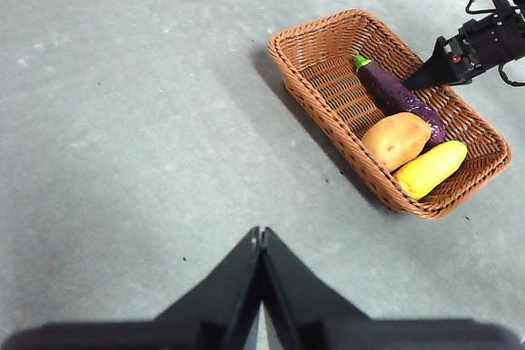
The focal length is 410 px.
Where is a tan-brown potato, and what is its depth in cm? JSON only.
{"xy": [396, 140], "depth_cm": 47.1}
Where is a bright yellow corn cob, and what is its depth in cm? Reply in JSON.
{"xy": [431, 169], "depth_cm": 46.0}
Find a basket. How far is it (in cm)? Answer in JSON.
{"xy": [322, 75], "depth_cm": 58.1}
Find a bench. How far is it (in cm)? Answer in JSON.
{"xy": [119, 121], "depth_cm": 47.2}
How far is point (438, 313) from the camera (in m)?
0.431
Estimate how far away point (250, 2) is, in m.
0.656
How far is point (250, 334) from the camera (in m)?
0.110
